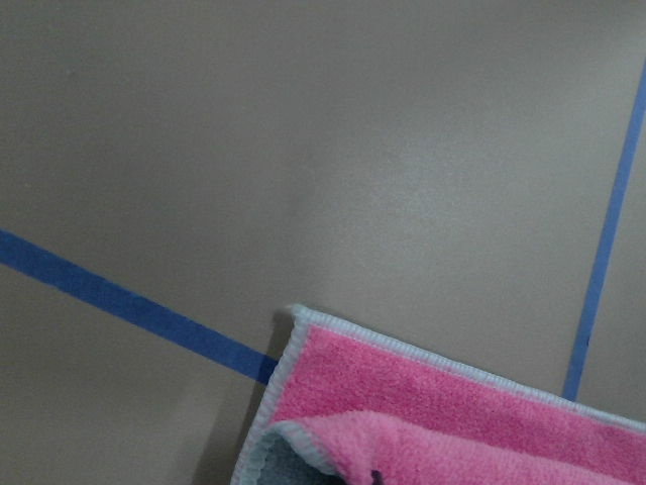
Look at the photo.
(1) What distance is the spot at pixel [240, 453] from the camera at?
Solution: 17.7 cm.
(2) Depth of the curled pink towel at [454, 405] from the viewer?
Solution: 21.3 cm.
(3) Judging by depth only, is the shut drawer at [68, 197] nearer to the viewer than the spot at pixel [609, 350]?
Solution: This photo doesn't show any shut drawer.
